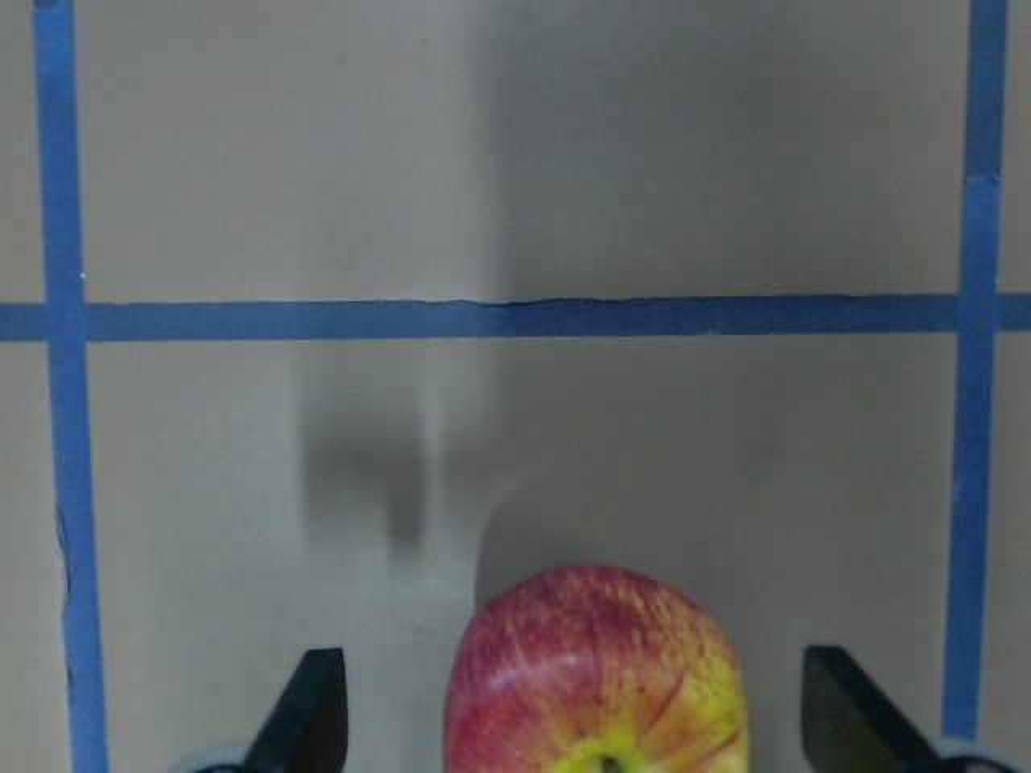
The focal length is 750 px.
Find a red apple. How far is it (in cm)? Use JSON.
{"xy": [588, 669], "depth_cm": 14.3}
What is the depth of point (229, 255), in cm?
19.3
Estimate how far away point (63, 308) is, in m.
0.19
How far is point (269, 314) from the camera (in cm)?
19.4
